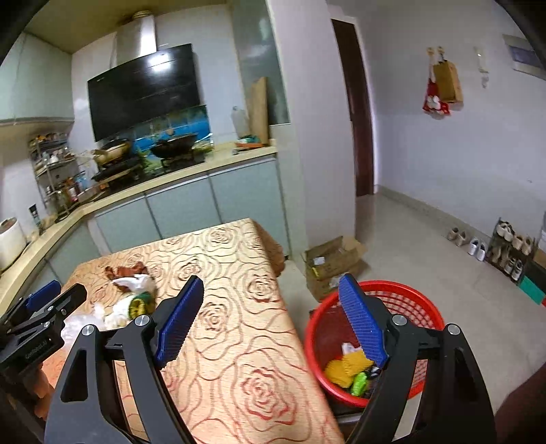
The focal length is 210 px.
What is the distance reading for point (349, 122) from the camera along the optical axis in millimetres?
883

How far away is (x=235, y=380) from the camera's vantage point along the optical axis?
19.6cm

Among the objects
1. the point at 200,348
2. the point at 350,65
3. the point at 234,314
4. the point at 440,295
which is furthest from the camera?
the point at 350,65

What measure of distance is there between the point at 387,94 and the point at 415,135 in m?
0.508

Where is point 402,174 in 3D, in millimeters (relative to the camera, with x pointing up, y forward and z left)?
(514, 1808, -1348)

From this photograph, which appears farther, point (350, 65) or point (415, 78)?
point (350, 65)

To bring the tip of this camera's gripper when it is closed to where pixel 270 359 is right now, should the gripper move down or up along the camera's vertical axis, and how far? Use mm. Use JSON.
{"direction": "down", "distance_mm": 130}

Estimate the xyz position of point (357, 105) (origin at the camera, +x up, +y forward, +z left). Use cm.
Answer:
(121.3, 177.1, -87.7)

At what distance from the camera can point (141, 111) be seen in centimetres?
110.0

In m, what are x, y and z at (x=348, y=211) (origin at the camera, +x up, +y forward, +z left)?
(0.068, 1.099, -0.421)

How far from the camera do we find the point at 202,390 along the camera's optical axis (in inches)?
7.24

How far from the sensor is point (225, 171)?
105.6 cm

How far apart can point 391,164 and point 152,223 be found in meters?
2.217

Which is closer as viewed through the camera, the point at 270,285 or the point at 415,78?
the point at 270,285

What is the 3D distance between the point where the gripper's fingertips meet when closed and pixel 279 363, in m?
0.156

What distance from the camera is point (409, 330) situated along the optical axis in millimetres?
63

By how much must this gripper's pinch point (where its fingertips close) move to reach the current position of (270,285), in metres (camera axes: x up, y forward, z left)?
(-0.064, 0.209, 0.002)

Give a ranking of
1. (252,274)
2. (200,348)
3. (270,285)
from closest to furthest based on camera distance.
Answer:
(200,348) → (270,285) → (252,274)

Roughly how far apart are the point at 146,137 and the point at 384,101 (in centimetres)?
218.7

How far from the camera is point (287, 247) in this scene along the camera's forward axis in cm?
139.4

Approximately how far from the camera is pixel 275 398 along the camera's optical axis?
17.2 centimetres

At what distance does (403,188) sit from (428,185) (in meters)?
0.328

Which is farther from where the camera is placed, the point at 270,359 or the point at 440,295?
the point at 440,295

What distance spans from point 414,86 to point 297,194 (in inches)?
61.56

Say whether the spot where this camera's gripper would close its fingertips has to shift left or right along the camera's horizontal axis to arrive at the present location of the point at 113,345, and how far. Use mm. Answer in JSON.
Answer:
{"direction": "left", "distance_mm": 63}

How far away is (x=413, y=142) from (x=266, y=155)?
58.23 inches

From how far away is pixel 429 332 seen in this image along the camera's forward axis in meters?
0.061
